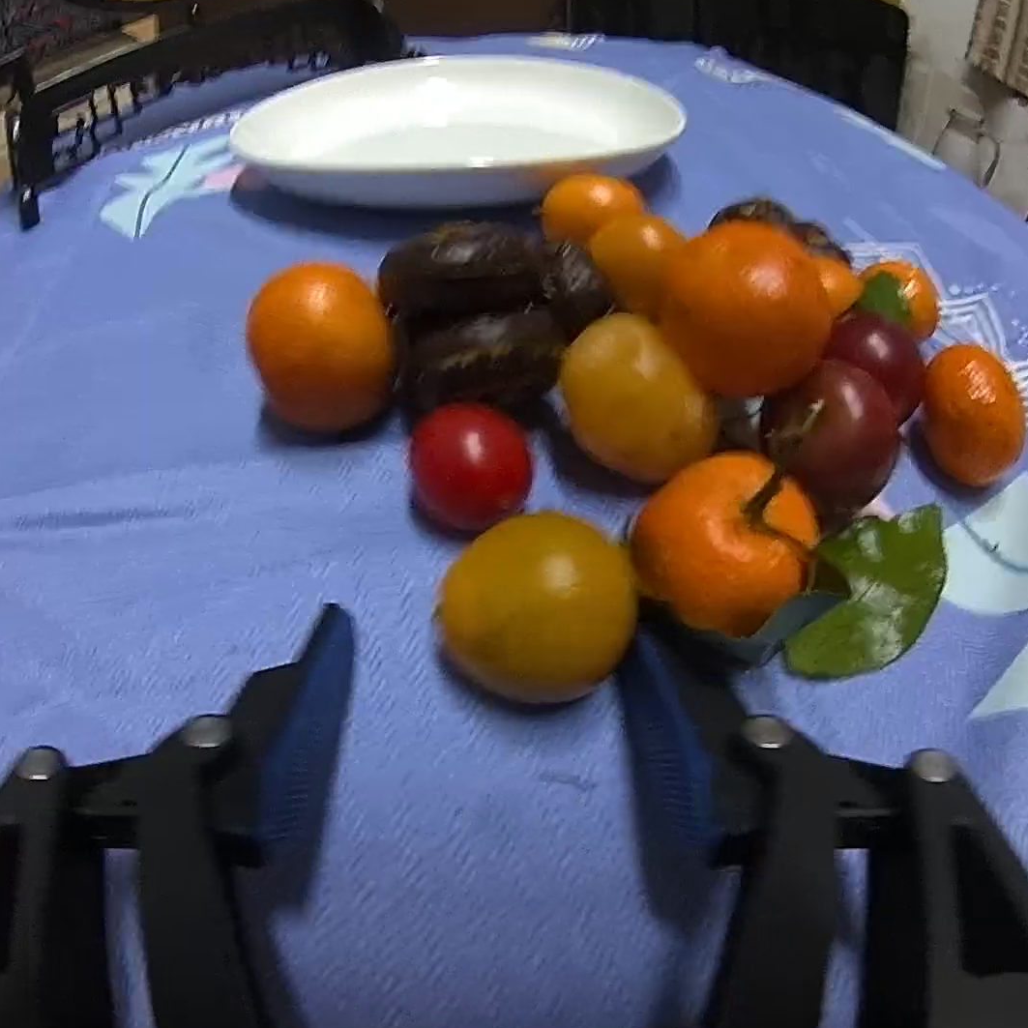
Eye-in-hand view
1. Seen from the wrist camera, is moving the yellow fruit at (x=539, y=604) toward the green leaf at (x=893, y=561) a move to the right or to the left?
Right.
2. To bring the white plate at (x=436, y=133) to the green leaf, is the motion to the right or to the left in the image?
Right.
3. Is the yellow fruit at (x=539, y=604) more than 2 centimeters wide? Reply YES or NO.
YES.
4. The white plate at (x=436, y=133) is fixed in place. Closer to the camera or farther from it: which way does the green leaf have to go to reach it?
Farther.
